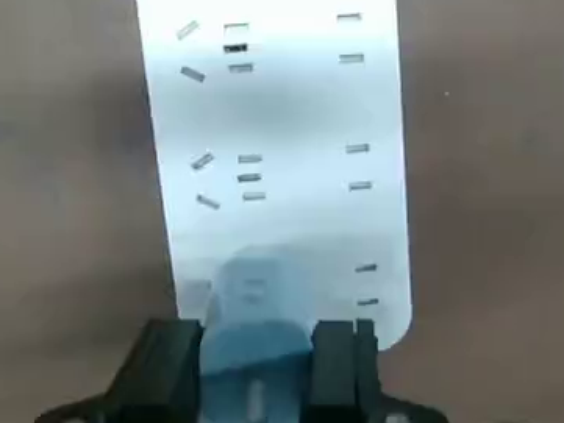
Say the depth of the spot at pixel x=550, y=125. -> 21.9 cm
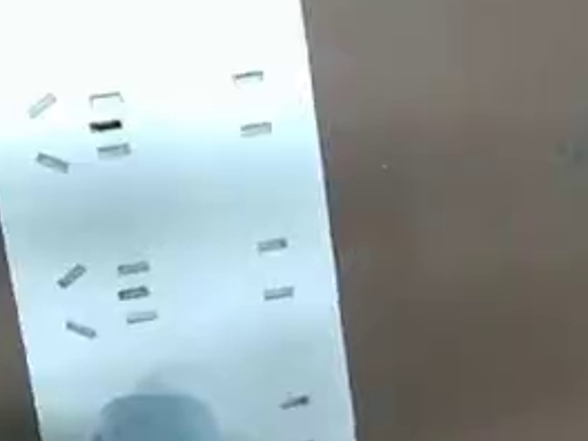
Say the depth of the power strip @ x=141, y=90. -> 20.7 cm
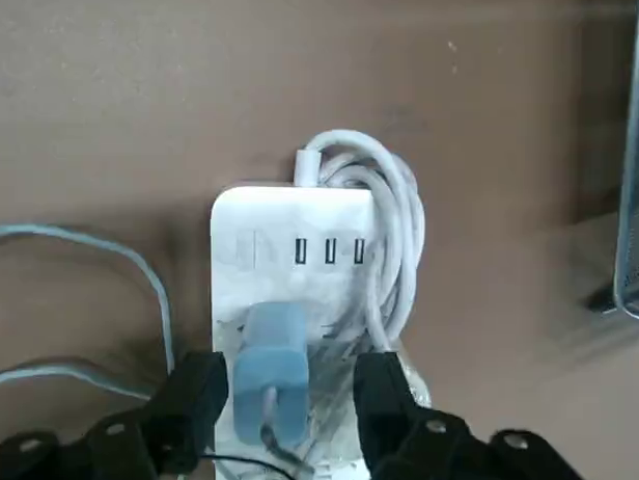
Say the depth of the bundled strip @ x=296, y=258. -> 18.4 cm
